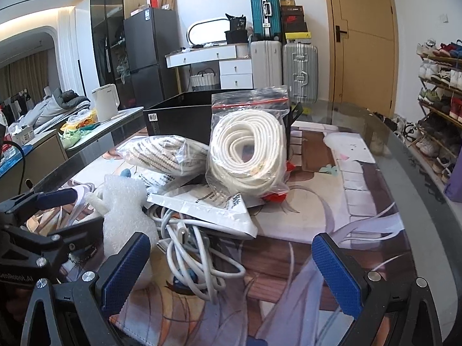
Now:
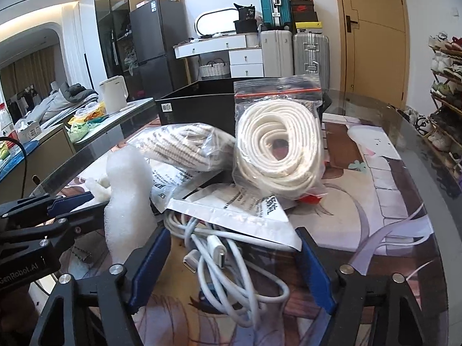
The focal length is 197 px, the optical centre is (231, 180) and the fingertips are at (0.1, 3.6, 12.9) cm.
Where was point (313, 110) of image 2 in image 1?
[279, 118]
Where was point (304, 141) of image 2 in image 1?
[267, 146]
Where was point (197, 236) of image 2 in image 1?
[171, 226]
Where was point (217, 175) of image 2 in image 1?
[195, 178]
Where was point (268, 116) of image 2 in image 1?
[238, 124]
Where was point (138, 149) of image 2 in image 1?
[125, 157]
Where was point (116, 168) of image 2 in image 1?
[109, 176]
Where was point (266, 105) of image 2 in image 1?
[238, 115]
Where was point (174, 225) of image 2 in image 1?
[154, 219]
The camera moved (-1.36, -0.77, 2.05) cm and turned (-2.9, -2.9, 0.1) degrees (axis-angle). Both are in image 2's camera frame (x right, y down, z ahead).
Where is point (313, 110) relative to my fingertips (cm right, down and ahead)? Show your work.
Same point in image 1: (279, 118)
Lens distortion: too large to triangulate
Depth by eye ≈ 13.6 cm
Right of the camera ≈ 6.3 cm
Down from the camera ≈ -5.4 cm
From the fingertips = (right, down, depth) - fingertips = (6.3, -5.4, 13.6) - (0.1, 3.6, 12.9) = (6.2, -9.0, 0.7) cm
Between the fingers? no
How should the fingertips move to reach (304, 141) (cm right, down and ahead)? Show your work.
Same point in image 1: (267, 146)
Lens distortion: too large to triangulate
Depth by eye ≈ 12.5 cm
Right of the camera ≈ 4.9 cm
Down from the camera ≈ -2.6 cm
From the fingertips = (right, down, depth) - fingertips = (4.9, -2.6, 12.5) - (0.1, 3.6, 12.9) = (4.8, -6.2, -0.4) cm
Between the fingers? no
